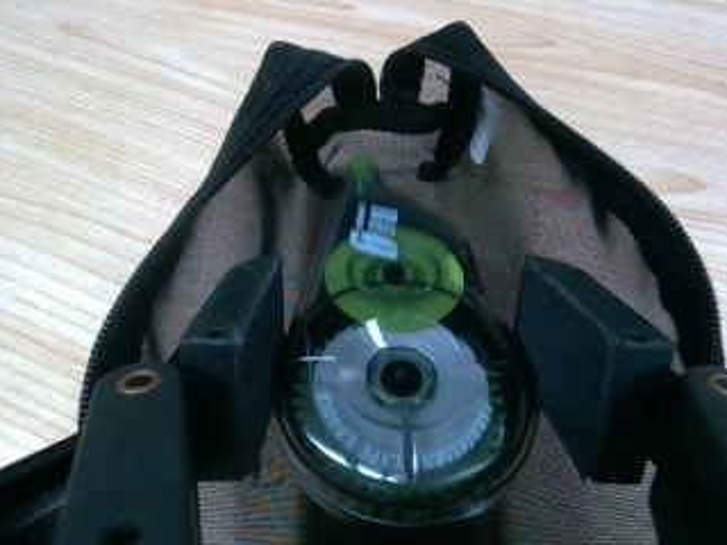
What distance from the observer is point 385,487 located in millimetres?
72

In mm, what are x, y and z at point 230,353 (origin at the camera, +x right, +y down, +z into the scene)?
(-18, 11, 65)

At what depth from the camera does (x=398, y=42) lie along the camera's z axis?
23.2 centimetres

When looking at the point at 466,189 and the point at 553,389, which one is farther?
the point at 466,189

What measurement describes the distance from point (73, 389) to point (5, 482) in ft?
0.37

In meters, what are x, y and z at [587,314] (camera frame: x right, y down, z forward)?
(0.033, 0.006, 0.074)

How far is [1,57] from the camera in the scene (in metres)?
0.24

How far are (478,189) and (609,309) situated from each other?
11.3 centimetres

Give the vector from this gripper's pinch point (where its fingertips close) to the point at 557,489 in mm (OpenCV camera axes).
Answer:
(42, 47, 11)

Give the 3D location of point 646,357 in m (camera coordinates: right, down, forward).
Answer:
(0.038, 0.012, 0.068)

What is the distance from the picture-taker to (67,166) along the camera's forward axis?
206mm

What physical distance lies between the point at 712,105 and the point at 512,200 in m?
0.10

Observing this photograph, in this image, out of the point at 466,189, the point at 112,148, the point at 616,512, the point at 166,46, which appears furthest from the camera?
the point at 166,46

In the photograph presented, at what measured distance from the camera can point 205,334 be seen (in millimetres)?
66

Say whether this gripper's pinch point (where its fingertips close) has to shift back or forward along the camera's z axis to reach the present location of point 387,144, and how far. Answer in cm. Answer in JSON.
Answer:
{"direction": "forward", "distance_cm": 7.1}

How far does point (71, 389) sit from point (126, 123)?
0.394 ft

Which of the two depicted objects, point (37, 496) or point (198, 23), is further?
point (198, 23)

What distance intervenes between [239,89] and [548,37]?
14.4 centimetres

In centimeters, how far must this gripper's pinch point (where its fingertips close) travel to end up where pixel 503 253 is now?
7.3

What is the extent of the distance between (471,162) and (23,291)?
0.563 feet

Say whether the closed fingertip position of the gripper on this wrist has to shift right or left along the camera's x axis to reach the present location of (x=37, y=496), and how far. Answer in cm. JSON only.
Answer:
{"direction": "left", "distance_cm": 4.8}

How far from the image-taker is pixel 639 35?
225 millimetres

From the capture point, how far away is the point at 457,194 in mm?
182

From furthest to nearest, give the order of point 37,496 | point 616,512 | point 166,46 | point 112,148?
1. point 166,46
2. point 112,148
3. point 616,512
4. point 37,496

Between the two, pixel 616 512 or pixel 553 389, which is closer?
pixel 553 389

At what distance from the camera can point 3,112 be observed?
0.739ft

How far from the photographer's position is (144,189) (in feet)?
0.65
